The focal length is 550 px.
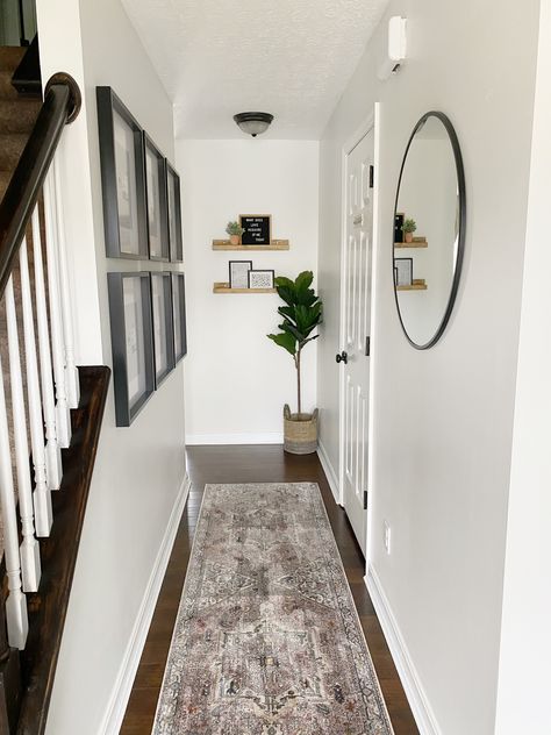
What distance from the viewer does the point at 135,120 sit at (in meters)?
2.19

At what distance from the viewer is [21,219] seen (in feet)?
3.60

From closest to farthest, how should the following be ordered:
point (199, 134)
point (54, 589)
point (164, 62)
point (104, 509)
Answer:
point (54, 589)
point (104, 509)
point (164, 62)
point (199, 134)

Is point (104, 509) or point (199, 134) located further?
point (199, 134)

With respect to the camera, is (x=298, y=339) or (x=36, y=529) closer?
(x=36, y=529)

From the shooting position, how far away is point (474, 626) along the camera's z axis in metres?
1.36

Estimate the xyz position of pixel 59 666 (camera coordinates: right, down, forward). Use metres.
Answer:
(-0.52, 0.72, 1.33)

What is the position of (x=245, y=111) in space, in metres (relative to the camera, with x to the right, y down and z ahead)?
(-0.19, -1.67, 3.57)

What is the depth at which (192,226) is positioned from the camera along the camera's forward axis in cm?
447

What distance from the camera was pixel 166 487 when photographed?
2953mm

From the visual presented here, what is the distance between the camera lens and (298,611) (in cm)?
237

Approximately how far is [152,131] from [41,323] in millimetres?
1737

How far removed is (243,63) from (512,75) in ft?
6.39

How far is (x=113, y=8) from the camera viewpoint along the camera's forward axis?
194cm

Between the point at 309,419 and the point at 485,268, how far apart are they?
331 centimetres

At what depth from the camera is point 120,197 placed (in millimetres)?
1859

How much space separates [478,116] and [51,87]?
1125 millimetres

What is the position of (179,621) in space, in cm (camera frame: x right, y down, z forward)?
(-40, 107, 231)

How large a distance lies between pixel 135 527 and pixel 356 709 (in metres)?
1.02

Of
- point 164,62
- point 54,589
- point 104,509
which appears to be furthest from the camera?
point 164,62

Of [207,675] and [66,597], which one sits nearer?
[66,597]

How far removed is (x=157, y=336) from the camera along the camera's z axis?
250 cm

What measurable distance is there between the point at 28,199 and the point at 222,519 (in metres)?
2.48
